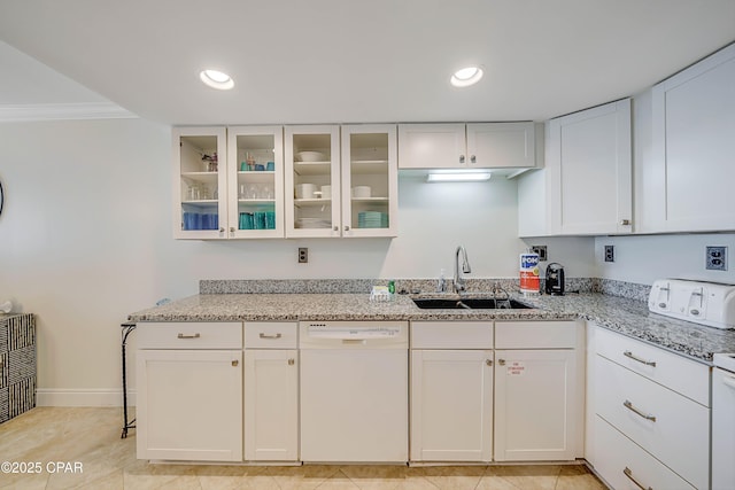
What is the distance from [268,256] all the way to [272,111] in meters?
1.08

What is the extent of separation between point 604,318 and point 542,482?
95 centimetres

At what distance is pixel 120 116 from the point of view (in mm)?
2238

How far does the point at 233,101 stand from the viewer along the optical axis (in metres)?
1.66

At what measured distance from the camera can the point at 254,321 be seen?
5.13ft

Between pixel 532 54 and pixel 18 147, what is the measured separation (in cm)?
371

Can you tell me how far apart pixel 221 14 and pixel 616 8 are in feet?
4.83

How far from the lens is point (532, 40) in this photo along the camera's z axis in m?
1.18

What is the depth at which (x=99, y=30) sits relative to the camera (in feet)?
3.68

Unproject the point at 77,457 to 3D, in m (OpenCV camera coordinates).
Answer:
(-1.80, 1.32, 1.72)

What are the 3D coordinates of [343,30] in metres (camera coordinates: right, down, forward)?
(-0.09, -0.86, 1.12)

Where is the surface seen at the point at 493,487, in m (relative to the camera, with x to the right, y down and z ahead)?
(0.67, 1.29, 1.48)

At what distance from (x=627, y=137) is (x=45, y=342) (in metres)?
4.44

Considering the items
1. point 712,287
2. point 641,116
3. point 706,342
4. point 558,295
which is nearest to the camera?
point 706,342

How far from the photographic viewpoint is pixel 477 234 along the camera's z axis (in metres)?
2.24

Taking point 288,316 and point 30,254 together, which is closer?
point 288,316

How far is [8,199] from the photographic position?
2.26m

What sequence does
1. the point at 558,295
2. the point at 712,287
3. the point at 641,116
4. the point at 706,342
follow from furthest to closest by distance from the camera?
1. the point at 558,295
2. the point at 641,116
3. the point at 712,287
4. the point at 706,342

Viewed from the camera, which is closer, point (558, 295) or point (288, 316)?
point (288, 316)

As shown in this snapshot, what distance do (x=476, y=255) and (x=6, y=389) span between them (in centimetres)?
372

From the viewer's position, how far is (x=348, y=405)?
5.07 ft

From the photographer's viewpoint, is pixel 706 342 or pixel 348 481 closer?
pixel 706 342

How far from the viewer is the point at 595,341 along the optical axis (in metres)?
1.49
